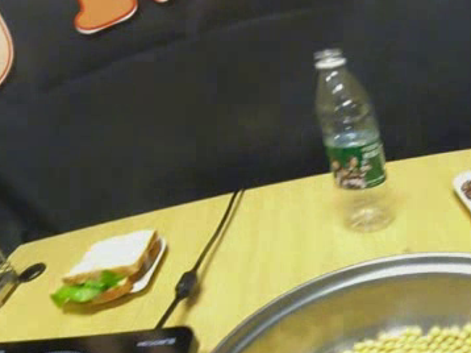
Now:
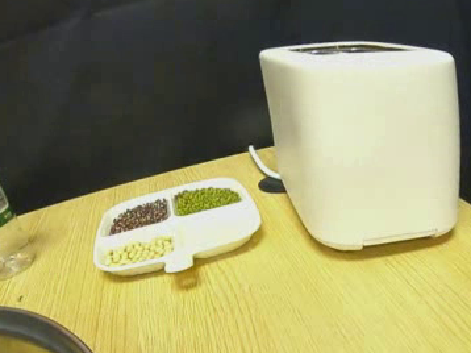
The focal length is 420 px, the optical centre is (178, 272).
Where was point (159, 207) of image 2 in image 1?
out of view
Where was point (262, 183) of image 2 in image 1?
out of view
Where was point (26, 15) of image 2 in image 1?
out of view
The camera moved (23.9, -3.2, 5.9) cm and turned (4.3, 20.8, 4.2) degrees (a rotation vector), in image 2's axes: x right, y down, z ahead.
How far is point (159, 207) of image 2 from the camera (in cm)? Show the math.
Same point in image 1: out of view, so can't triangulate
Depth: about 44.5 cm
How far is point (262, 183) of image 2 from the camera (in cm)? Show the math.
Same point in image 1: out of view, so can't triangulate
Depth: about 45.2 cm
